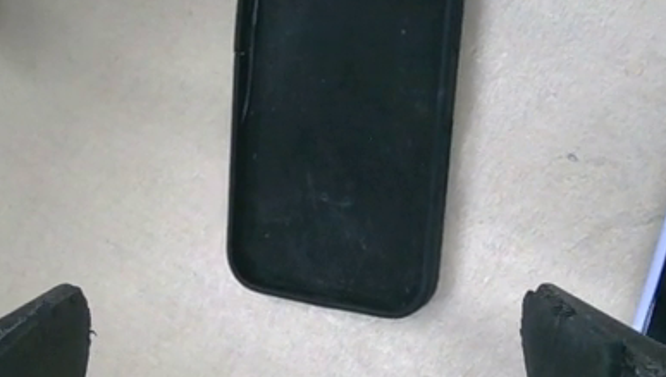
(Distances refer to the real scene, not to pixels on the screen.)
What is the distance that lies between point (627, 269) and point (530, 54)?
69mm

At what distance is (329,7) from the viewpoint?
0.819ft

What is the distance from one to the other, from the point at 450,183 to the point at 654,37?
7.2 cm

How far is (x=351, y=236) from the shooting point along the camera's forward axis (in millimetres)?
251

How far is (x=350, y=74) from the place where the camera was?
24.8 cm

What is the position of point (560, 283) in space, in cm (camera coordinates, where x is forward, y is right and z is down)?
(22.6, 6.8, 2.9)

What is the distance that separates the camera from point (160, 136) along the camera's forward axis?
28.4 centimetres

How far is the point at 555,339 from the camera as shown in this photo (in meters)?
0.129

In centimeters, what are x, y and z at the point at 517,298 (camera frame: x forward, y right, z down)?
(23.2, 5.7, 3.4)

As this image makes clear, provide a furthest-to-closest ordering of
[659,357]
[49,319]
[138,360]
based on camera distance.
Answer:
[138,360] > [49,319] > [659,357]

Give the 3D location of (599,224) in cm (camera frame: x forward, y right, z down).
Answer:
(22.0, 7.8, 1.1)

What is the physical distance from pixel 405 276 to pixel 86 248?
0.454 ft

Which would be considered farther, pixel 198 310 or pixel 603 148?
pixel 198 310

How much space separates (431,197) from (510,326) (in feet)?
0.155

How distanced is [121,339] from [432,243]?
14.0 centimetres

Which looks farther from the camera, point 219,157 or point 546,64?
point 219,157

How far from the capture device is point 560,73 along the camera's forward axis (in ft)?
0.730

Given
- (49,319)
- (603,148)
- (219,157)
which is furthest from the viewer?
(219,157)

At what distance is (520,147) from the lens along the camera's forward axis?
0.750ft

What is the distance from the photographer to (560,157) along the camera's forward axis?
22.4cm

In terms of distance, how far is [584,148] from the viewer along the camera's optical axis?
0.221 m

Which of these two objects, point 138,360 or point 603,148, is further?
point 138,360

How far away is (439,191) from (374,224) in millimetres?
26
